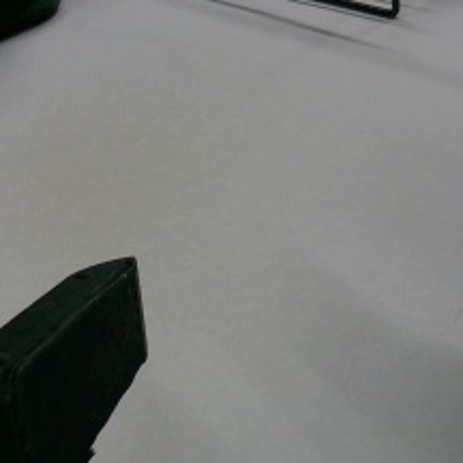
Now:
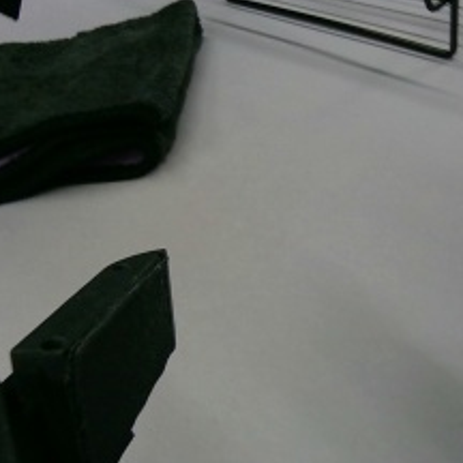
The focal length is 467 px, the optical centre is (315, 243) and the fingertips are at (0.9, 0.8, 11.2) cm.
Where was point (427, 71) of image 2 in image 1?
[370, 30]
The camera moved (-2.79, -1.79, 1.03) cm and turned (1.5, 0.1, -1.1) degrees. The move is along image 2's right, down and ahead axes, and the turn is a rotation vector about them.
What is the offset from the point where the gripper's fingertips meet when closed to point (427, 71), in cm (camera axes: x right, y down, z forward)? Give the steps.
Match in image 1: (370, 30)
Lens distortion: small
Without the rotation = (370, 30) rotated by (-1.5, -0.1, 1.1) degrees = (372, 46)
Disparity in x = 372 − 427 = -55 px
Pixels from centre = 372 − 315 = 57 px
Depth = (focal length × move right − pixels from centre × move ahead) ÷ disparity = (467 × (-2.79) − 57 × 1.03) ÷ (-55) = (-1302.93 − 58.71) ÷ (-55) = -1361.64 ÷ (-55) = 24.8 cm
Right of the camera = (x − centre x) × depth ÷ focal length = (427 − 315) × 24.8 ÷ 467 = 5.9 cm
Down from the camera = (y − centre y) × depth ÷ focal length = (71 − 243) × 24.8 ÷ 467 = -9.1 cm
From the fingertips = (right, down, depth) − fingertips = (5.9, -9.1, 24.8) − (0.9, 0.8, 11.2) = (5.0, -9.9, 13.6) cm
If I closed now, would that point be between the fingertips? no
